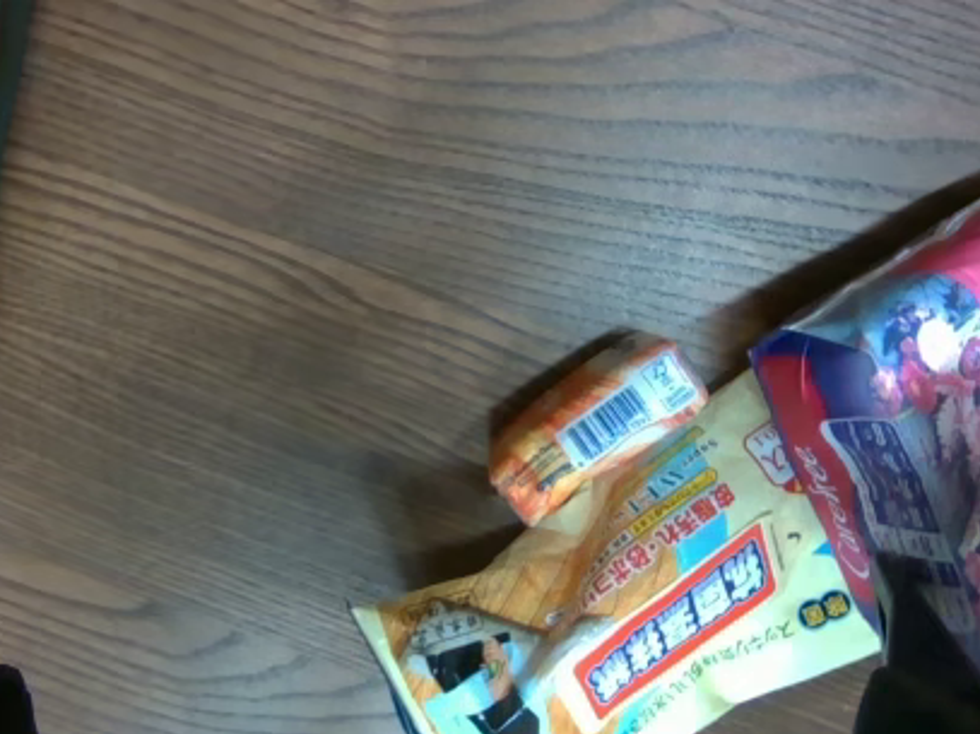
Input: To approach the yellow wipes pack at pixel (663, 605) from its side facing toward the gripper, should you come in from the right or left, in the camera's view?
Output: Left.
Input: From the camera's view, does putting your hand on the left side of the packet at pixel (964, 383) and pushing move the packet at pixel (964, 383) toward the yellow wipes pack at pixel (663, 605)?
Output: No.
